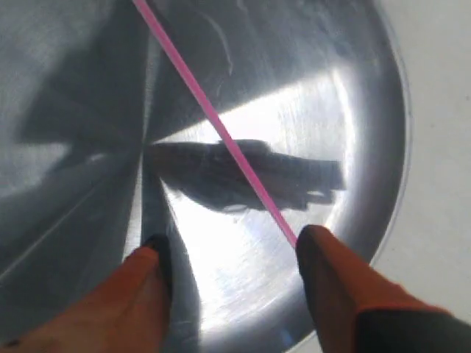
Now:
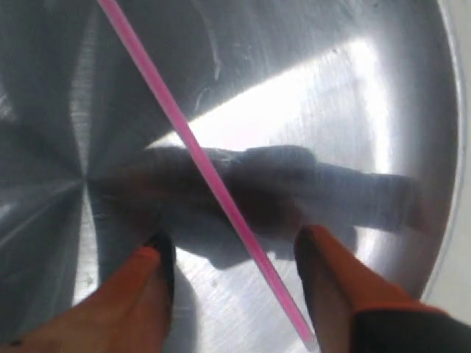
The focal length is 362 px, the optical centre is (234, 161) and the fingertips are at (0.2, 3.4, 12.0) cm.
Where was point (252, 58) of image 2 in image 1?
[254, 61]
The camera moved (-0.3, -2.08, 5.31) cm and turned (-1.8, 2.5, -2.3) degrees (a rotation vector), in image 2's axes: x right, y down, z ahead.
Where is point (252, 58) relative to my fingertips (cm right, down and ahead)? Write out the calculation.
Match in image 1: (254, 61)
Lens distortion: small
Corrected for the turn = (254, 61) rotated by (1.8, -2.5, 2.3) degrees = (243, 49)
Disparity in x = 243 - 252 = -9 px, too small to triangulate
Estimated depth ~ 12.7 cm
Right of the camera = (x - centre x) * depth / focal length = (252 - 234) * 12.7 / 362 = 0.6 cm
Down from the camera = (y - centre y) * depth / focal length = (58 - 161) * 12.7 / 362 = -3.6 cm
Offset = (right, down, depth) - fingertips = (0.6, -3.6, 12.7) - (0.2, 3.4, 12.0) = (0.4, -7.0, 0.7) cm
Would closing now pinch that exact spot? no
